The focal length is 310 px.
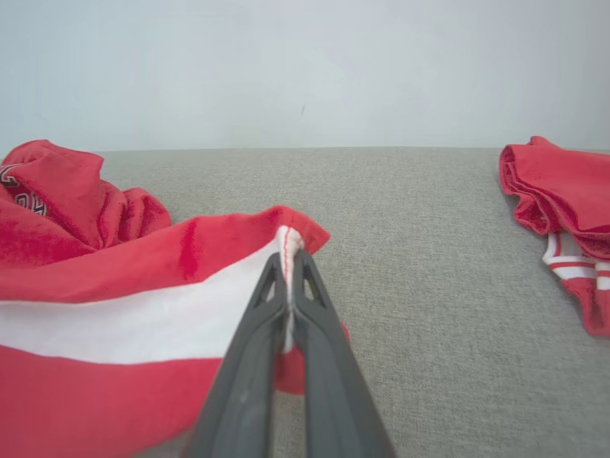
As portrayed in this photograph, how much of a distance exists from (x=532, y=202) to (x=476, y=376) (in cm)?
14.1

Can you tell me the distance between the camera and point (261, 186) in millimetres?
300

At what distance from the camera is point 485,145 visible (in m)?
0.493

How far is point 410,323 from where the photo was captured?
0.552ft

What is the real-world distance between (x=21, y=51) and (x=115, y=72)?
199 mm

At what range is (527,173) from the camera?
0.806 feet

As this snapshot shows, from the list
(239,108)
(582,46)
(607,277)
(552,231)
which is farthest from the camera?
(239,108)

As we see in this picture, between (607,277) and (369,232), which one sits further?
(369,232)

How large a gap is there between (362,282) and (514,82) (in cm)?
42.2

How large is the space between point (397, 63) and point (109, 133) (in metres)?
0.553

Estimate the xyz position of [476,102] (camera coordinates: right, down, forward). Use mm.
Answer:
(247, -182, 464)

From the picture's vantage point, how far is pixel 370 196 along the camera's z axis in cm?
27.0

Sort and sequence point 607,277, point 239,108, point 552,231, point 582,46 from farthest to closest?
point 239,108 > point 582,46 > point 552,231 > point 607,277

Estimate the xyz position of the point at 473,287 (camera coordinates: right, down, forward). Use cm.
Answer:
(9.9, 3.5, 18.4)

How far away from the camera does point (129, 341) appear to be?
163 millimetres

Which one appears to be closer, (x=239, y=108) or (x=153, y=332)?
(x=153, y=332)

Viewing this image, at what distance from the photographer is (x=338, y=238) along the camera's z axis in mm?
227

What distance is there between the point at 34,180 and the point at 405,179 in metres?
0.281

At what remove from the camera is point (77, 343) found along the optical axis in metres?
0.164

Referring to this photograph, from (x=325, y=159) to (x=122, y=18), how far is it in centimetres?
43.4

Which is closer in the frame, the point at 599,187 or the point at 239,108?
the point at 599,187

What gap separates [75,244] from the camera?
18.8 cm

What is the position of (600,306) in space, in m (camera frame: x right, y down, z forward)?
(0.150, 0.039, 0.153)
